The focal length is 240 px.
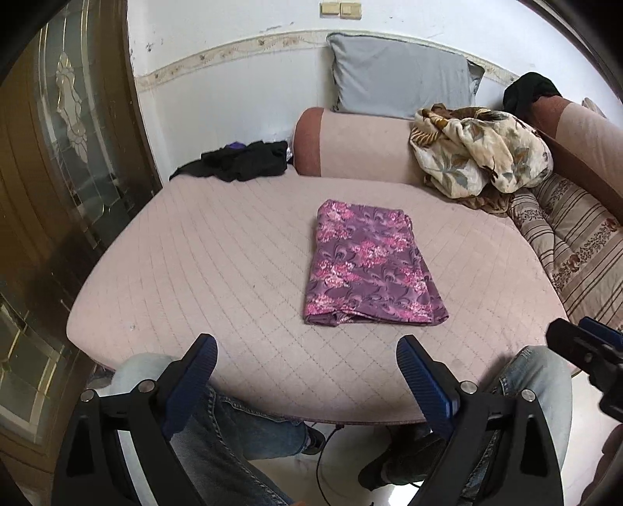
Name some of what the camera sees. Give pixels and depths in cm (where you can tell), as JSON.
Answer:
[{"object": "grey pillow", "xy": [400, 82], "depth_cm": 64.7}, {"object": "door", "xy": [58, 155]}, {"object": "quilted bed", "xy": [217, 249], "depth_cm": 49.5}, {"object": "plush floral blanket", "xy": [479, 152], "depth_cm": 51.3}, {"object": "purple floral garment", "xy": [370, 265], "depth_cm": 41.1}]

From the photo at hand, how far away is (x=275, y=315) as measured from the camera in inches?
14.68

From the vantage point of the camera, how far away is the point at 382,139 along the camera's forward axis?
2.312 ft

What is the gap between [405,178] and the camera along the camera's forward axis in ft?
2.456

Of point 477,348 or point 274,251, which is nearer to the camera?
point 477,348

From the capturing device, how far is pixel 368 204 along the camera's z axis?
0.639m

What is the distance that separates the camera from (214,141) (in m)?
1.013

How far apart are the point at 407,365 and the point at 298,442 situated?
460 mm

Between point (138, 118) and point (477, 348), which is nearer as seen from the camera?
point (477, 348)

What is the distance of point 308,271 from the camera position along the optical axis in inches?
17.56

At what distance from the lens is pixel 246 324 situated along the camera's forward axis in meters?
0.357

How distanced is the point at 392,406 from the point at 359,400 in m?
0.051

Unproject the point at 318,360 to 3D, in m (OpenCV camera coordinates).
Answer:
(0.010, 0.131, 0.322)

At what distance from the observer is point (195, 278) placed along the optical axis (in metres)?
0.428

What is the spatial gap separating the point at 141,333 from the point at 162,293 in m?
0.095

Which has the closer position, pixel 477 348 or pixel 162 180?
pixel 477 348

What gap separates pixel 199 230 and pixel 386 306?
46.5 cm

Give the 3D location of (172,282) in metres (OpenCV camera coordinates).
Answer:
(-0.276, 0.029, 0.420)
